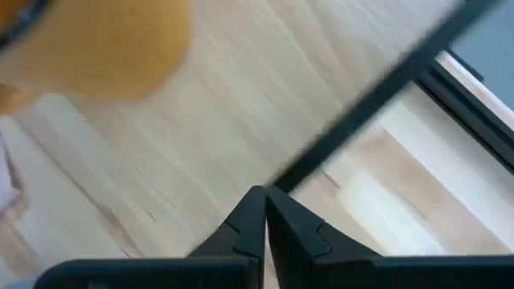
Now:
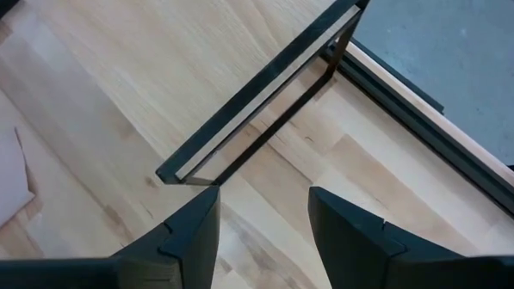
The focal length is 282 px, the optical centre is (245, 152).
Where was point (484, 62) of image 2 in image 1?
out of view
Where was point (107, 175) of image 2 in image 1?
[99, 170]
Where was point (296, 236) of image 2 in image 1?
hidden
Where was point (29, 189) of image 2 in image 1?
[13, 184]
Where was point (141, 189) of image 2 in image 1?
[139, 188]
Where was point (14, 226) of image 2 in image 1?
[3, 225]
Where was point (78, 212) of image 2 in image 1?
[71, 212]
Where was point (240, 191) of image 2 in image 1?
hidden
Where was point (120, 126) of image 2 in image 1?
[110, 113]
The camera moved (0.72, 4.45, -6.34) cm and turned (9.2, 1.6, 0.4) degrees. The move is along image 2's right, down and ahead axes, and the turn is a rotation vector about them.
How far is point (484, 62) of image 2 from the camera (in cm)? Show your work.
Same point in image 1: out of view, so can't triangulate
Depth by eye ≈ 114.0 cm
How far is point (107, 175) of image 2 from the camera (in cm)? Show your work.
Same point in image 1: (99, 170)
Lens distortion: small
Corrected for the turn = (99, 170) rotated by (-9.2, -1.6, -0.4) degrees = (85, 218)
Parallax in y = 218 - 175 = 43 px
Pixels from centre = 218 - 152 = 66 px
Depth = (focal length · move down - pixels from centre · move ahead) / parallax = (282 · 4.45 - 66 · (-6.34)) / 43 = (1254.9 - (-418.44)) / 43 = 1673.34 / 43 = 38.9 cm
